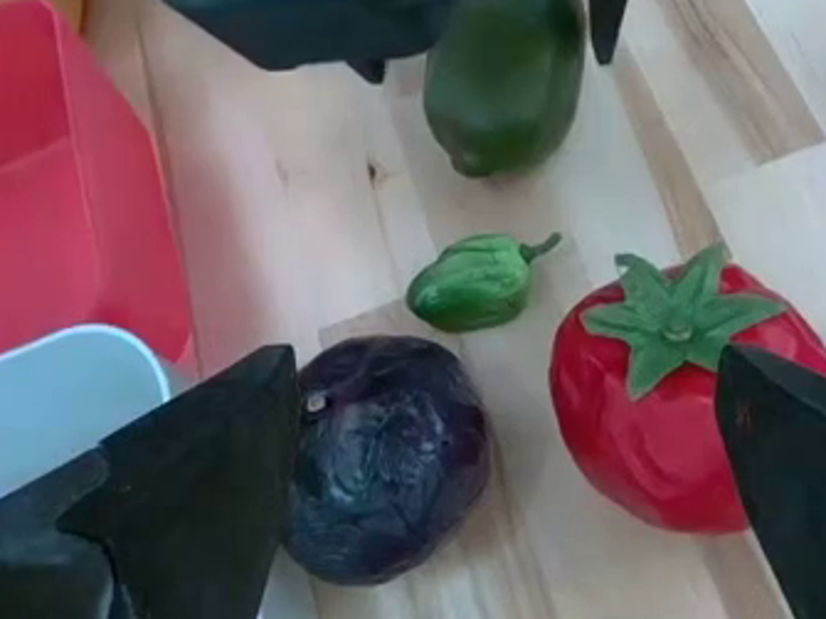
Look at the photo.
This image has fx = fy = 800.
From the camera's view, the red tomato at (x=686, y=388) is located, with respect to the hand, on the right.
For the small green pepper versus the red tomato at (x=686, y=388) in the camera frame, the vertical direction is up.
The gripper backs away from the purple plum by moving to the right.
